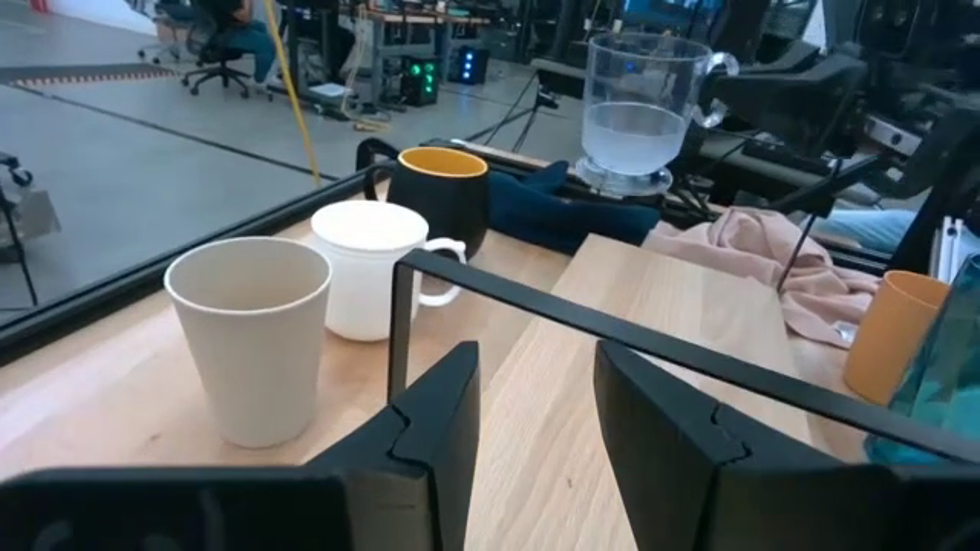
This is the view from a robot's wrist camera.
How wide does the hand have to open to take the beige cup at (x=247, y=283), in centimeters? 7.1 centimeters
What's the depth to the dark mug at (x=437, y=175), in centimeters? 45.7 centimeters
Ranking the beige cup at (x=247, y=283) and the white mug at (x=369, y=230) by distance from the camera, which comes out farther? the white mug
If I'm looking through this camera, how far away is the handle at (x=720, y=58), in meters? 0.314 meters
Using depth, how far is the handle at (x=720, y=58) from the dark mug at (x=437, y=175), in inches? 9.7 inches
